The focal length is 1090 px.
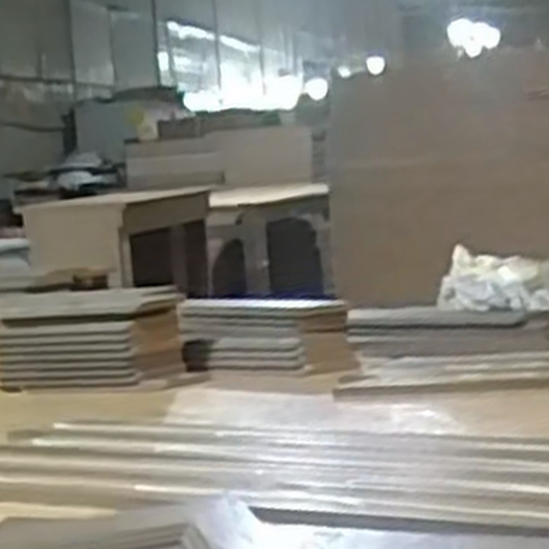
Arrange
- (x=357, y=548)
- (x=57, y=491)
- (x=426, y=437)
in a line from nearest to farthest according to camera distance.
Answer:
(x=357, y=548) < (x=57, y=491) < (x=426, y=437)

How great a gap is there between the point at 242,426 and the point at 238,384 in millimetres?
185

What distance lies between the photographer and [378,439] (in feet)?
2.787

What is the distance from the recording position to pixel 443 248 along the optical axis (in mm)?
2259

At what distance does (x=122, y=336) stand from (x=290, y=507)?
16.82 inches

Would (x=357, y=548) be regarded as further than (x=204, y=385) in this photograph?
No

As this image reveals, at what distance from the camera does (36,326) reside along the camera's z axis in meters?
1.067

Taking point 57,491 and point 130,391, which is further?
point 130,391

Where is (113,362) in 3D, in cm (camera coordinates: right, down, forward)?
(-16.4, 9.1, 110.5)

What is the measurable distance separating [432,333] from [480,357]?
0.361ft

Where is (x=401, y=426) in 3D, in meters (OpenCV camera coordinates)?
(0.100, 0.122, 0.889)

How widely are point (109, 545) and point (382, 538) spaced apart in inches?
6.26

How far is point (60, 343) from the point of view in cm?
108.1

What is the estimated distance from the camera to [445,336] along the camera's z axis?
4.011ft

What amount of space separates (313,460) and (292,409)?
0.177 m

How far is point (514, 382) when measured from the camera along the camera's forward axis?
1034 millimetres

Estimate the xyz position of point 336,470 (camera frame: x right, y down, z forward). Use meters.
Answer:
(0.041, 0.135, 0.760)

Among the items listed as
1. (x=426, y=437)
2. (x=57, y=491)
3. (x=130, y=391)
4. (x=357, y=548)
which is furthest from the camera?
(x=130, y=391)

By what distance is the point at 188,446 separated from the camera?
84.0cm

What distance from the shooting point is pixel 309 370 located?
1.121 metres

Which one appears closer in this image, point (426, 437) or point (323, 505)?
point (323, 505)

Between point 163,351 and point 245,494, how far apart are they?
1.302ft

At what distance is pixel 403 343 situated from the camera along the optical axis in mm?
1194
